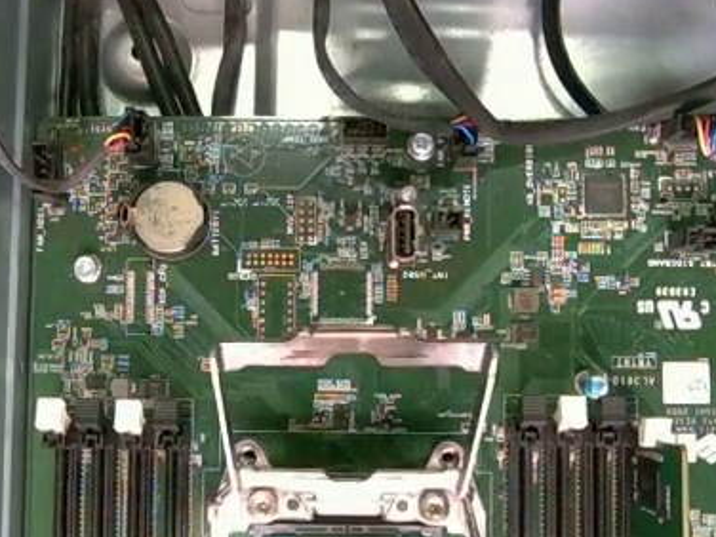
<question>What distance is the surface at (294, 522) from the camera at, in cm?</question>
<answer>About 20.1 centimeters.</answer>
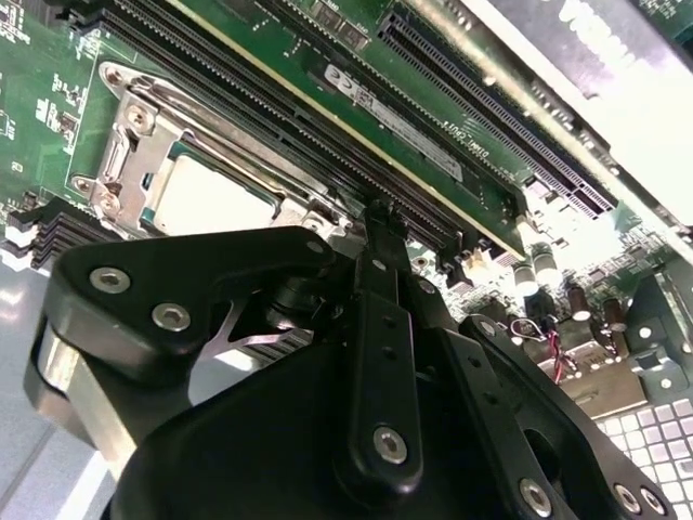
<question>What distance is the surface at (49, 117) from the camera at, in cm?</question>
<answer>About 15.2 centimeters.</answer>
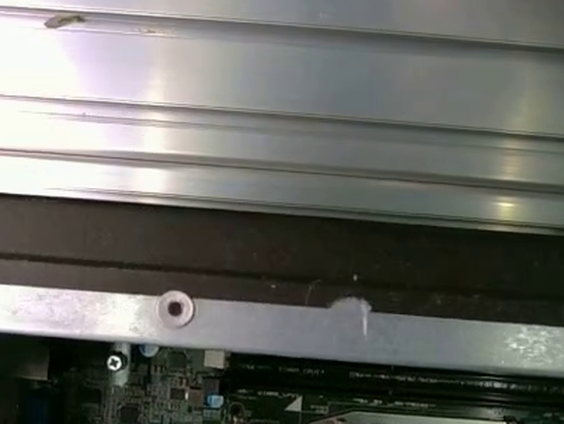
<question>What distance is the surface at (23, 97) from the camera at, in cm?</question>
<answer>About 25.7 centimeters.</answer>
